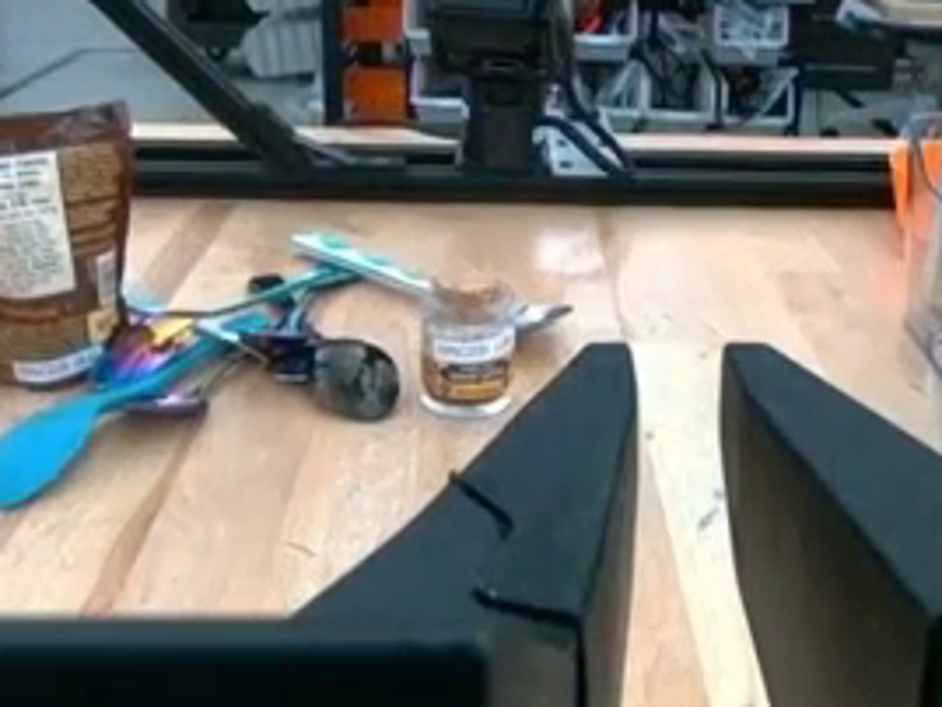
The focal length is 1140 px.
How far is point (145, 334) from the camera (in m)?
0.51
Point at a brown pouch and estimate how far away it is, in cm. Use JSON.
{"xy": [36, 166], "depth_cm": 46.7}
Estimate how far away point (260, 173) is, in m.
0.74
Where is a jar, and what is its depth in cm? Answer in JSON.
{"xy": [471, 313], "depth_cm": 48.3}
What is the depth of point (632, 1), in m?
2.32
